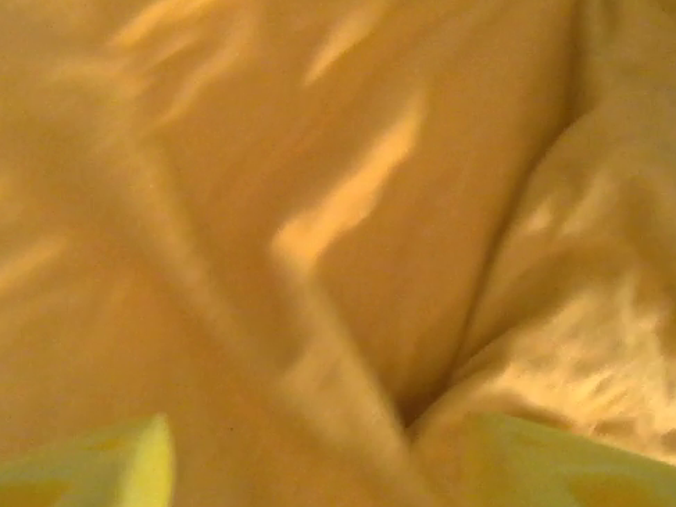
[request] Measure the straight-line distance from the spot at pixel (268, 43) to the spot at pixel (442, 193). Answer in cm.
[reply] Roughly 7.9 cm in a straight line.
[request] What is the Euclidean distance between the spot at pixel (197, 327) and the spot at pixel (451, 506) (cm)?
[reply] Roughly 10.7 cm.
[request] How far is the spot at pixel (400, 288) from the spot at pixel (210, 250) (cm)?
[reply] approx 6.6 cm
[request] Quick one: depth of the spot at pixel (400, 288) (cm)?
[reply] Roughly 19.1 cm.
